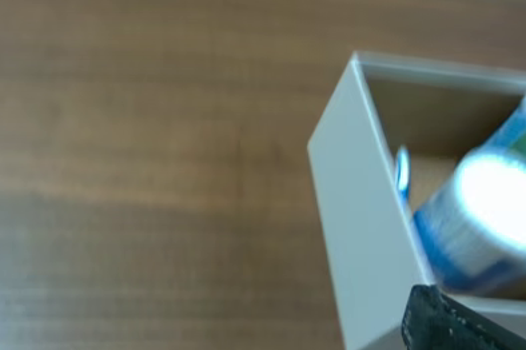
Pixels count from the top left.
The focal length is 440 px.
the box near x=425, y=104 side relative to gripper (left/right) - right
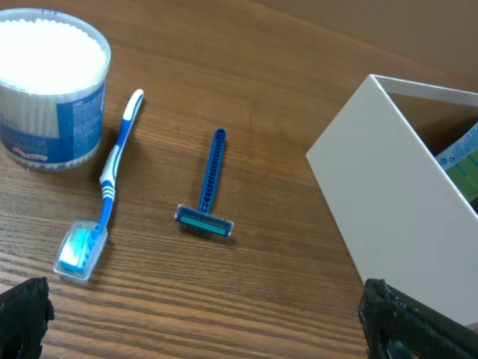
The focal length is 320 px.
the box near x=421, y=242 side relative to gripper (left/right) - right
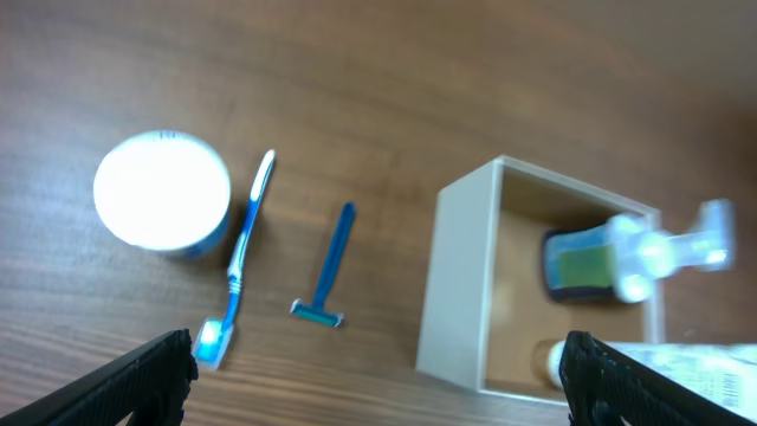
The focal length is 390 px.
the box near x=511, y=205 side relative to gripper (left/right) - right
